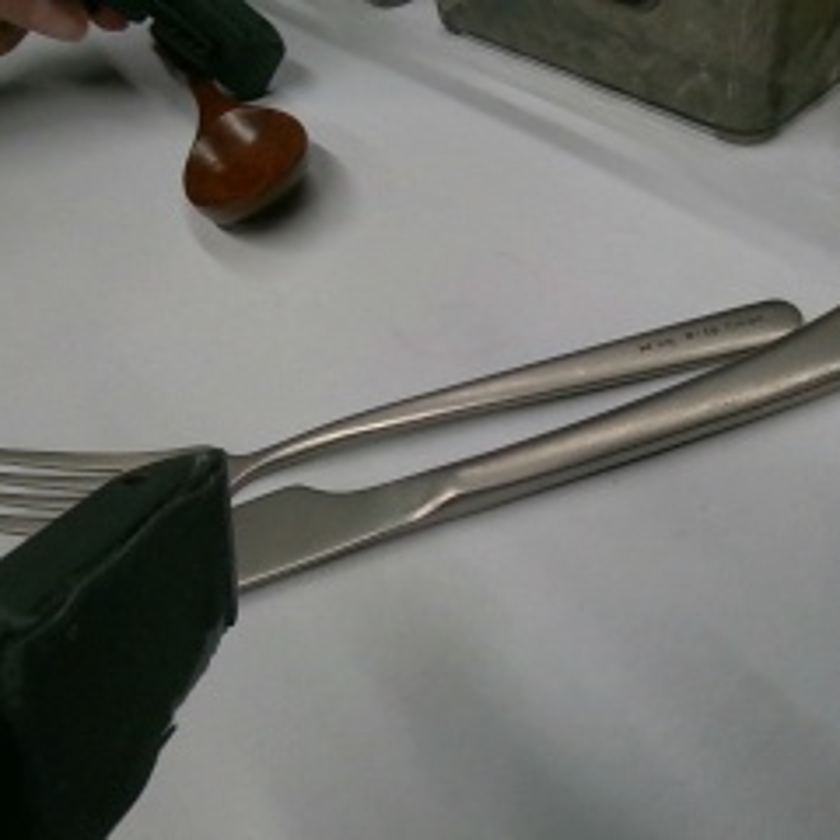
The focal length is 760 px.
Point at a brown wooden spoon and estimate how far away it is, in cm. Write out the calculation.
Location: (250, 148)
Edges: (195, 146), (307, 150)
Apparent size = √((307 - 195)² + (150 - 146)²) = 112 px
Physical size ≈ 3.5 cm
Depth = focal length · physical size / apparent size = 760 · 3.5 / 112 = 23.8 cm
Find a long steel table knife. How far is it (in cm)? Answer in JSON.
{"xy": [299, 526], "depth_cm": 15.6}
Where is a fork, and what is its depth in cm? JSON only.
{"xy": [57, 477], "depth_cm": 18.0}
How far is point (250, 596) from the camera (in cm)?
15.1
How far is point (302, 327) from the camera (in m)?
0.20
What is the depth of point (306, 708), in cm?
13.5
